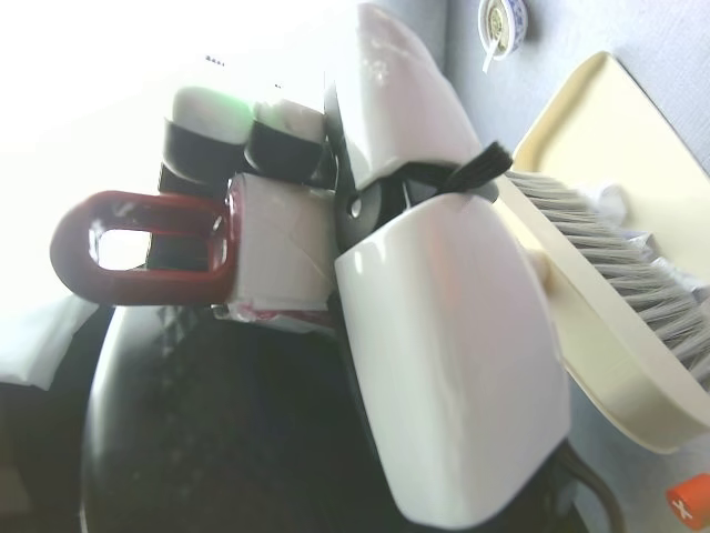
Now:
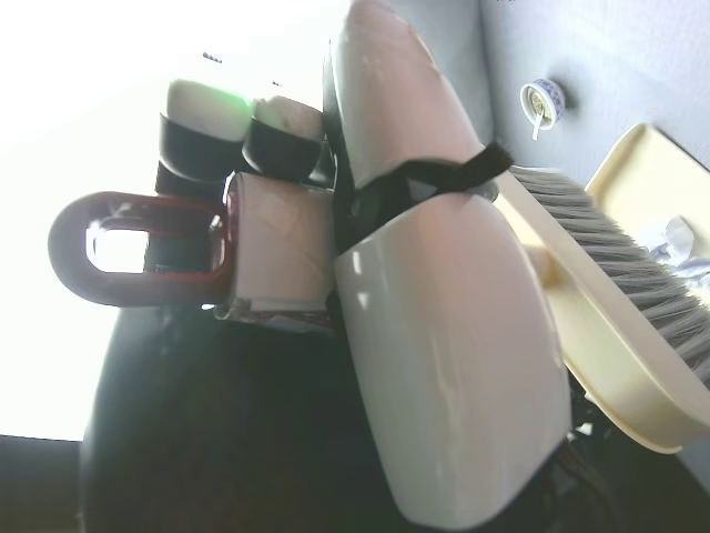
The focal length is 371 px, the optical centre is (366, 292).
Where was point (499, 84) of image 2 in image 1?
[461, 12]
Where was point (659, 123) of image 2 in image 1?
[620, 52]
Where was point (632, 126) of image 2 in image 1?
[591, 54]
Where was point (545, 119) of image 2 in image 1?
[500, 47]
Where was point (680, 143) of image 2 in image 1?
[641, 79]
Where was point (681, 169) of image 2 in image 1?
[634, 113]
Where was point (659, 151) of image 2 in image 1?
[615, 87]
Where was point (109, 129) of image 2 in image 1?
out of view
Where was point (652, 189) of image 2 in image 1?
[596, 142]
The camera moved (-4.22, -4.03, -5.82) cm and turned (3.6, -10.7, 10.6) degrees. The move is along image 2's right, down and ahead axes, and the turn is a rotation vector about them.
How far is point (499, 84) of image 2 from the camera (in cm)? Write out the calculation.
In image 1: (461, 12)
Lens distortion: too large to triangulate
Estimated depth ≈ 42.6 cm
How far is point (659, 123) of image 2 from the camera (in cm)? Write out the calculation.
In image 1: (620, 52)
Lens distortion: too large to triangulate
Estimated depth ≈ 24.7 cm
